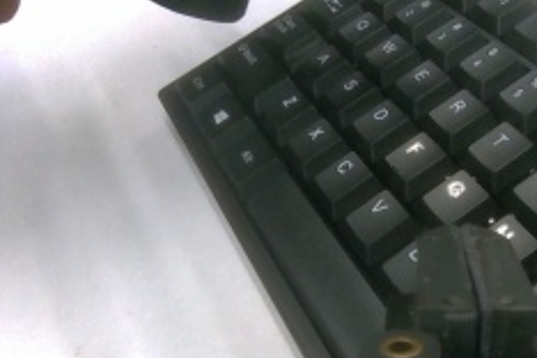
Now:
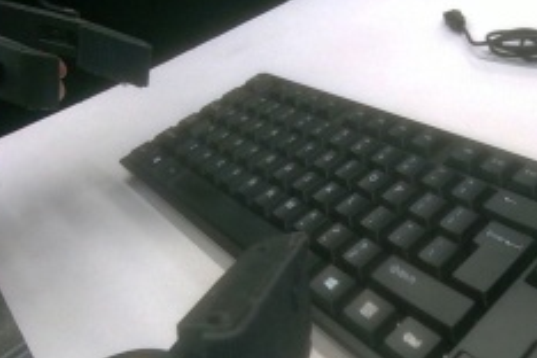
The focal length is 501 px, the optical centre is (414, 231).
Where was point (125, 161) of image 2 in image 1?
[166, 97]
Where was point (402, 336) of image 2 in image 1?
out of view
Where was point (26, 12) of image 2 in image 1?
out of view
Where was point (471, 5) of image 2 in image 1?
out of view
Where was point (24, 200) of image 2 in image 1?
[17, 131]
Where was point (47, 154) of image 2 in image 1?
[59, 36]
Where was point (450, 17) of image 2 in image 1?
out of view
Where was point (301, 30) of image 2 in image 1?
out of view
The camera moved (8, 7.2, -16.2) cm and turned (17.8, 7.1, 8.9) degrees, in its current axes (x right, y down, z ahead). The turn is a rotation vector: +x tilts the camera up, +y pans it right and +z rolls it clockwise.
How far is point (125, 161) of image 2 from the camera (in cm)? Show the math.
Same point in image 1: (166, 97)
Lens distortion: small
Corrected for the turn = (166, 97) rotated by (-17.8, -7.1, -8.9) degrees = (83, 298)
Parallax in y = 298 - 161 = 137 px
Pixels from centre = 298 - 231 = 67 px
Depth = (focal length × move down - pixels from centre × move ahead) / parallax = (501 × 7.2 - 67 × (-16.2)) / 137 = (3607.2 - (-1085.4)) / 137 = 4692.6 / 137 = 34.3 cm
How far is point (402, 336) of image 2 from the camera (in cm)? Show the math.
Same point in image 1: out of view, so can't triangulate
Depth by eye ≈ 18.3 cm
